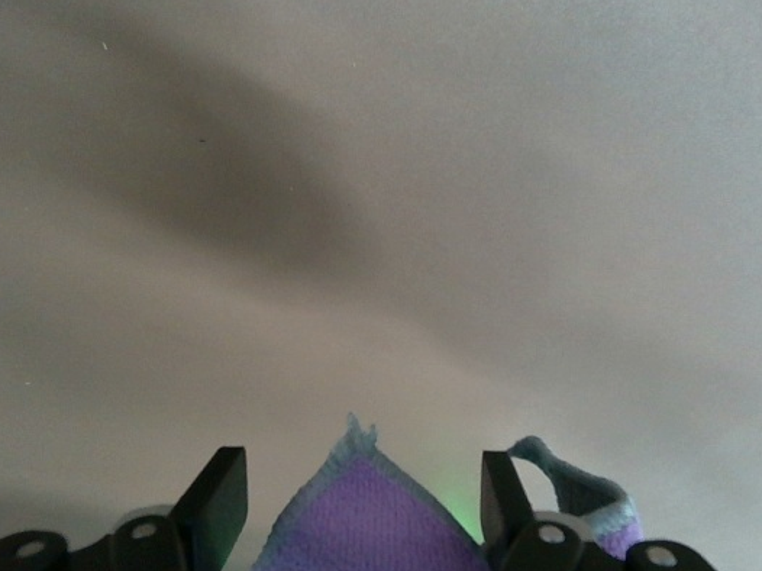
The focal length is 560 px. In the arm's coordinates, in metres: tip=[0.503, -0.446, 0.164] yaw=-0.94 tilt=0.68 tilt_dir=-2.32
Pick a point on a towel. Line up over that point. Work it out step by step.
Towel: pixel (367, 544)
Where the gripper would land: (357, 448)
Error right in the image ~ 0.000 m
Error up in the image ~ 0.011 m (measured parallel to the ground, though from here the point appears below the landing spot)
Image right, in the arm's axes = (cos(yaw), sin(yaw)) = (cos(-0.94), sin(-0.94)) = (0.590, -0.808)
Image up, in the arm's axes = (-sin(yaw), cos(yaw)) = (0.808, 0.590)
Move = error right * image right + error up * image up = 0.000 * (0.590, -0.808) + 0.011 * (0.808, 0.590) = (0.009, 0.006) m
Goal = tip + move = (0.503, -0.446) + (0.009, 0.006) = (0.512, -0.440) m
Distance to move = sqrt(0.009**2 + 0.006**2) = 0.011 m
Lined up already (within 0.02 m)? 0.011 < 0.02, so yes
